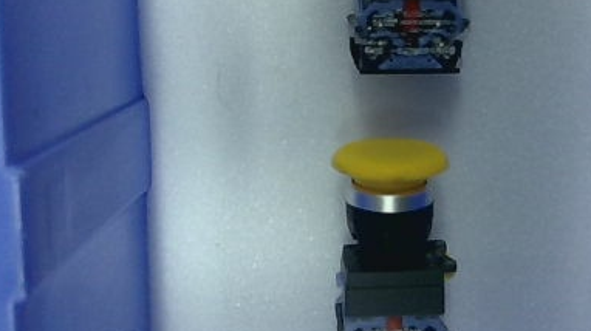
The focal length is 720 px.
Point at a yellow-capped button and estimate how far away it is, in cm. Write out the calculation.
Location: (382, 166)
Edge pixels: (333, 165), (447, 165)
Size in pixels = 447 - 333 = 114 px
True size: about 3.9 cm
Distance = focal length * true size / size in pixels = 720 * 3.9 / 114 = 24.6 cm
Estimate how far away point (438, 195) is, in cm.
27.0
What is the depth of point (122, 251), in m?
0.24
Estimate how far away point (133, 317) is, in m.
0.26
